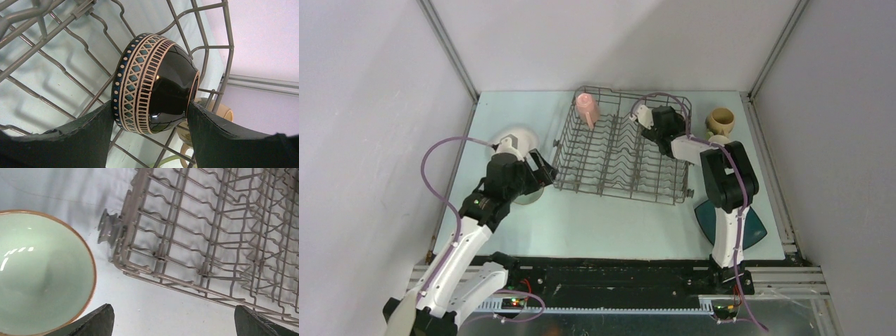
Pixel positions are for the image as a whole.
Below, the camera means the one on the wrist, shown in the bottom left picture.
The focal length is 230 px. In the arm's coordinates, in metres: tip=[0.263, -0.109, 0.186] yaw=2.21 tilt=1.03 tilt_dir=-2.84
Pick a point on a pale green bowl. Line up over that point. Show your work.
Pale green bowl: at (21, 275)
Spot straight below the gripper: (109, 303)
Offset right in the picture ≈ -0.101 m
Offset up in the picture ≈ 0.034 m
Picture right, in the arm's axes = (cos(yaw), sin(yaw)) = (cos(2.21), sin(2.21)) = (-0.597, 0.803)
Picture up, in the arm's axes = (-sin(yaw), cos(yaw)) = (-0.803, -0.597)
Move = offset right × picture right + offset up × picture up = -0.101 × (-0.597, 0.803) + 0.034 × (-0.803, -0.597) = (0.033, -0.101) m
New position = tip + move = (0.263, -0.109) + (0.033, -0.101) = (0.296, -0.210) m
Distance to move = √(0.033² + (-0.101)²) = 0.106 m
Lined up already (within 0.02 m)? 0.106 ≥ 0.02, so no
